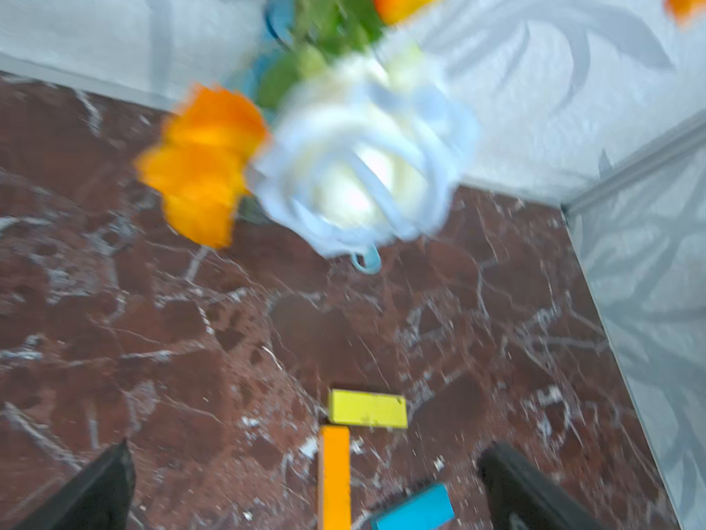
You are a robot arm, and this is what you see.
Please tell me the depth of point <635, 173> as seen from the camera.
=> 71.7 centimetres
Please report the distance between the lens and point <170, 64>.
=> 40.4 centimetres
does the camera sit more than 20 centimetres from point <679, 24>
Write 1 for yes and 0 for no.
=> 1
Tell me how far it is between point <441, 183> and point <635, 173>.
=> 78.4 centimetres
